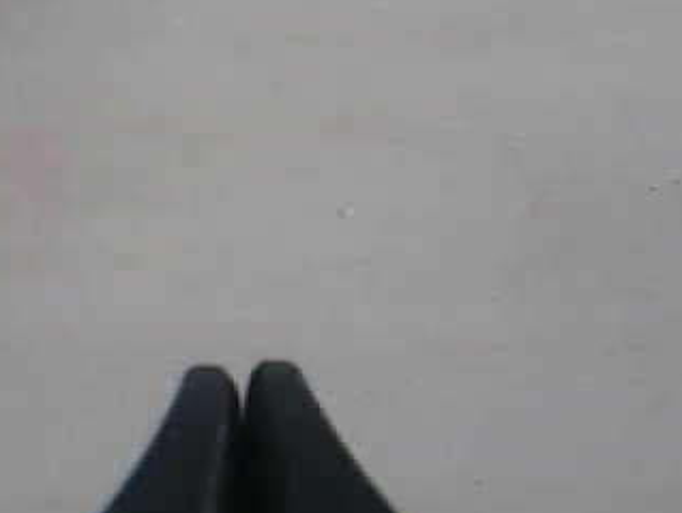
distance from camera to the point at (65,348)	13.8 inches.
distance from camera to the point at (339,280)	15.0 inches.
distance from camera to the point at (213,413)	4.1 inches.
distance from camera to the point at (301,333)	14.2 inches.
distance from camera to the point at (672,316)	14.7 inches.
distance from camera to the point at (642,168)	17.3 inches.
